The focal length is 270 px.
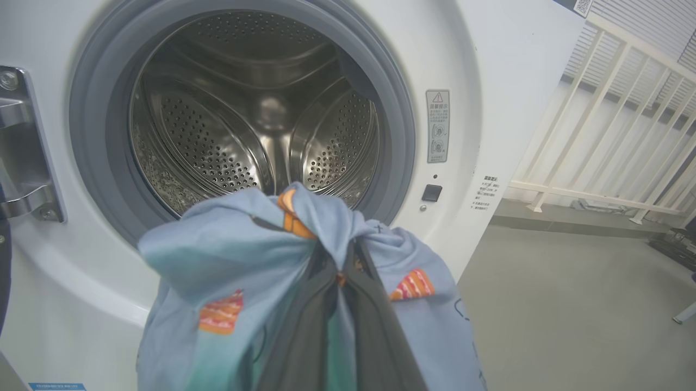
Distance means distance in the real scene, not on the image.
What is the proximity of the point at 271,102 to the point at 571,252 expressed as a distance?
1.43 metres

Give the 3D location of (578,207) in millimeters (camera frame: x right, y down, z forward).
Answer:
(1312, 100, 1467)

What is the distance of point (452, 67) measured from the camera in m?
0.25

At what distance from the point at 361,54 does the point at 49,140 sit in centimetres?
26.7

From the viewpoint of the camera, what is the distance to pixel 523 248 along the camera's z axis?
114.5cm

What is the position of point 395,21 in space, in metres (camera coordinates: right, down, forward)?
(0.041, -0.141, 0.222)

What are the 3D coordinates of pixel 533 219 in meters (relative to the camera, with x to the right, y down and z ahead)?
(0.935, 0.152, 1.319)

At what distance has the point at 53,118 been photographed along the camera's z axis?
201 mm

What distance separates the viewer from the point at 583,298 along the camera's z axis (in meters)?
0.92

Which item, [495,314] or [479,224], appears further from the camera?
[495,314]

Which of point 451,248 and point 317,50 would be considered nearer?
point 451,248

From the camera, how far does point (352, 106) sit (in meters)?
0.56

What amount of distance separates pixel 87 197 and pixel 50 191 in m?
0.03

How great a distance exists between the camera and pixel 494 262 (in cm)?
102.4

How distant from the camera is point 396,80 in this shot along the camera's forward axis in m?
0.24

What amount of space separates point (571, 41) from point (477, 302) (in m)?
0.77

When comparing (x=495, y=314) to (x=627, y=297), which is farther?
(x=627, y=297)

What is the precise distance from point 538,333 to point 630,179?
1311 millimetres

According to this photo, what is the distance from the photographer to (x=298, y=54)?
1.575 ft

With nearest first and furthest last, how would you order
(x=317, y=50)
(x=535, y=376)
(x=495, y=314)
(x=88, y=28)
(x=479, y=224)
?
(x=88, y=28), (x=479, y=224), (x=317, y=50), (x=535, y=376), (x=495, y=314)

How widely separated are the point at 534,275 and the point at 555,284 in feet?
0.24

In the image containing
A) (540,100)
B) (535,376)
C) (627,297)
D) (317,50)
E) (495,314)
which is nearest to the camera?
(540,100)

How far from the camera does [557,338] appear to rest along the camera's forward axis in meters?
0.74
